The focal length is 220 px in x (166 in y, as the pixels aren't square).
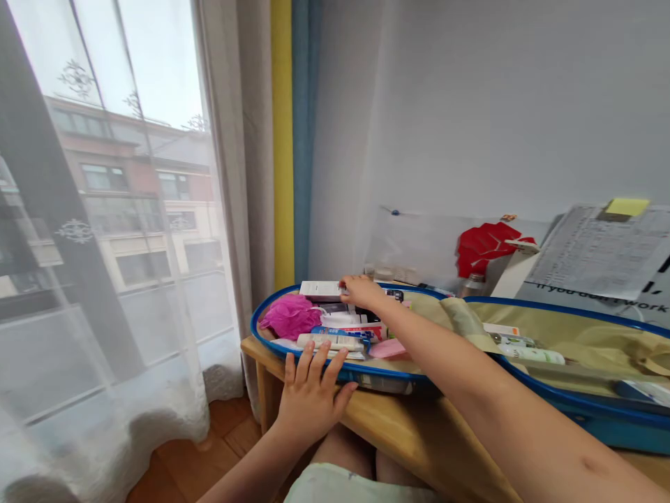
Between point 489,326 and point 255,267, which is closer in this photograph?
point 489,326

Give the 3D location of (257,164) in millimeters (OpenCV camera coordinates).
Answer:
(-211, -312, 604)

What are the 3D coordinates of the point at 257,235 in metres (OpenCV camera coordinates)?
(-0.246, -0.064, 0.698)

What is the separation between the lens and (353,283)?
46.6 cm

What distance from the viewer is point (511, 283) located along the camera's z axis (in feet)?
2.120

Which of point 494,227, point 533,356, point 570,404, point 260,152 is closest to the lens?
point 570,404

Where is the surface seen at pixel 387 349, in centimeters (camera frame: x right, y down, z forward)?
(9.4, 23.4, 38.9)

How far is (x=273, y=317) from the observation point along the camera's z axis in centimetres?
42.6

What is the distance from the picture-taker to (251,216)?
66.7 cm

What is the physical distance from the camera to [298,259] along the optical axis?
0.827m

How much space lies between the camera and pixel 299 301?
0.460 metres

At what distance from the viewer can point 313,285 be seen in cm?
54.4

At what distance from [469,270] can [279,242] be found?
0.658 metres

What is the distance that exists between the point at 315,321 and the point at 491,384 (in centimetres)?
31.3

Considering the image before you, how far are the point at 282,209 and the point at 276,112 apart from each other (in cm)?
31.7

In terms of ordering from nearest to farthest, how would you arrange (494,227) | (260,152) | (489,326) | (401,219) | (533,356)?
(533,356) < (489,326) < (260,152) < (494,227) < (401,219)

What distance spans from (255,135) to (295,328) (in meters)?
0.632

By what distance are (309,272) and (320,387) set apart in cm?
66.8

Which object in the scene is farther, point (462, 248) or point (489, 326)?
point (462, 248)

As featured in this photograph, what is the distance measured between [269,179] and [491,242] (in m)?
0.727

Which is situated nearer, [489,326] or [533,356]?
[533,356]

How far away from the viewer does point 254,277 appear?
74.5 cm

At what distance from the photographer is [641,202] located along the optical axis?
1.712 ft
